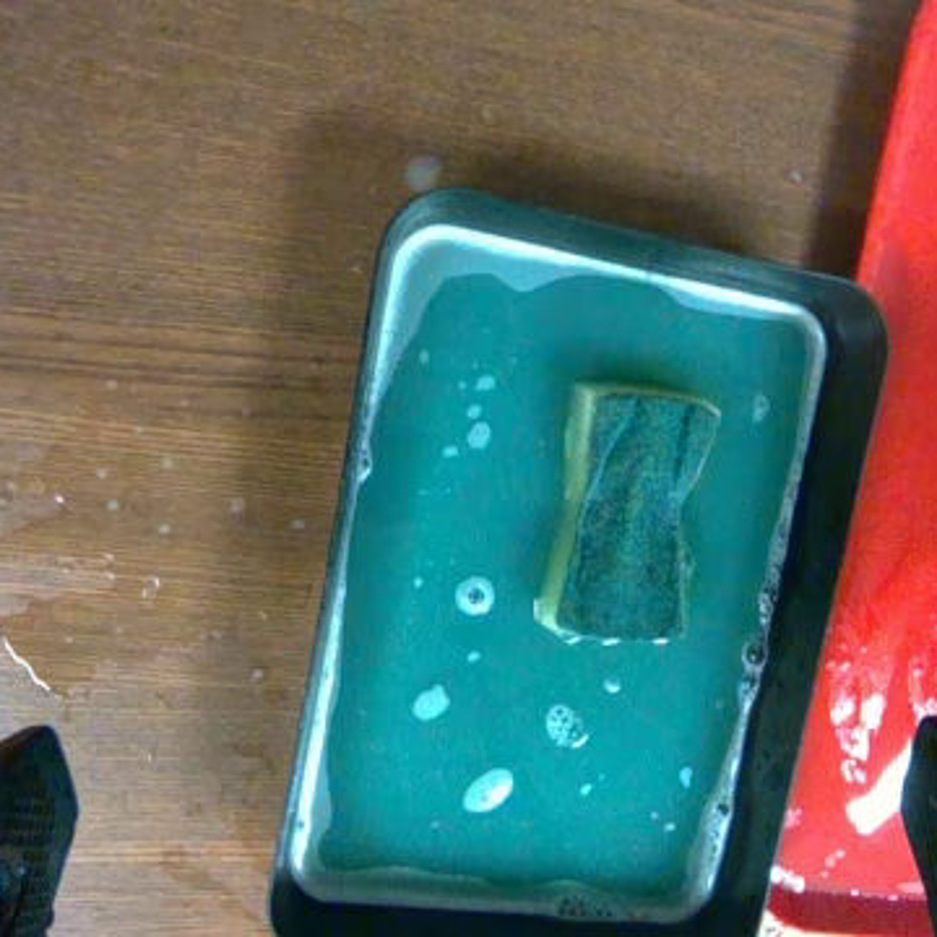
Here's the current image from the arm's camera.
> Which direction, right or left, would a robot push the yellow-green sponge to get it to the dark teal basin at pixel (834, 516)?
right
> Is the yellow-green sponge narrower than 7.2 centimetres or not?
yes
